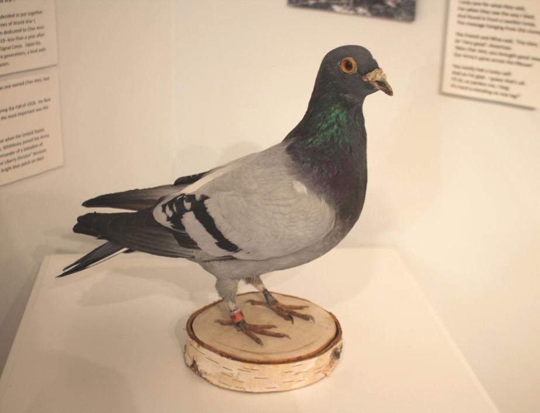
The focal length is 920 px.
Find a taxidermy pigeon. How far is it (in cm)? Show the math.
Position in the image: (257, 198)
Endpoints: (61, 275), (390, 95)
Span in pixels = √((390 - 61)² + (275 - 95)²) = 375 px
Real span ≈ 31.1 cm
Distance = focal length · real span / span in pixels = 920 · 31.1 / 375 = 76.3 cm
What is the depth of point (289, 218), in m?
0.738
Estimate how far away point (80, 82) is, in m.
0.961
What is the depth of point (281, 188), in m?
0.747
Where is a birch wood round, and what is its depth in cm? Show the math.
Position in the image: (269, 358)
Endpoints: (185, 347), (342, 345)
Span in pixels = √((342 - 185)² + (347 - 345)²) = 157 px
Real span ≈ 13.4 cm
Distance = focal length · real span / span in pixels = 920 · 13.4 / 157 = 78.5 cm
